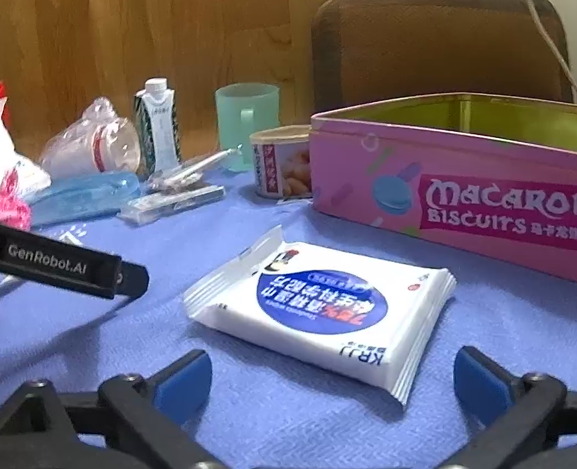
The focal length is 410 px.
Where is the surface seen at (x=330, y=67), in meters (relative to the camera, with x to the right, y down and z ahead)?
(0.051, -0.219, 0.510)

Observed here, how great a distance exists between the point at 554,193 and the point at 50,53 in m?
0.73

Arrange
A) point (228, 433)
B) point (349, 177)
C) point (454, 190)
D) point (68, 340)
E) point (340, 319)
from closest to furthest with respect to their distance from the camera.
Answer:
point (228, 433), point (340, 319), point (68, 340), point (454, 190), point (349, 177)

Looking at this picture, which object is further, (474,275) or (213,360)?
(474,275)

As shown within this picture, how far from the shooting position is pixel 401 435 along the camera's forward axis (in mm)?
118

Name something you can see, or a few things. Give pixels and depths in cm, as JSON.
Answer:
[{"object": "white tissue pack", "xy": [325, 308], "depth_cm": 16.3}, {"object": "pink macaron biscuit tin", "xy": [536, 211], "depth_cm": 18.0}]

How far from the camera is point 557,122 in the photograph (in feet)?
1.28

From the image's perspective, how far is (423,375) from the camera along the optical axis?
140mm

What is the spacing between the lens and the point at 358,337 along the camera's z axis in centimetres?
14.5

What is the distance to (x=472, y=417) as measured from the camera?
0.382 feet

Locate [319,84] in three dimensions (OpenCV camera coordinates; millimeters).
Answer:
(38, -199, 526)

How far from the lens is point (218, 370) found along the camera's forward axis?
155 millimetres

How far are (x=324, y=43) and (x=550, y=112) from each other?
0.30m

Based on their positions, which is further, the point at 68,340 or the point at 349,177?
the point at 349,177

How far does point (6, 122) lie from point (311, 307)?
2.145 ft

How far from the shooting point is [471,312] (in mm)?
167

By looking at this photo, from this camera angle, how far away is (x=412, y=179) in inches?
9.04

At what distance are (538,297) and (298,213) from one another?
17.3 centimetres
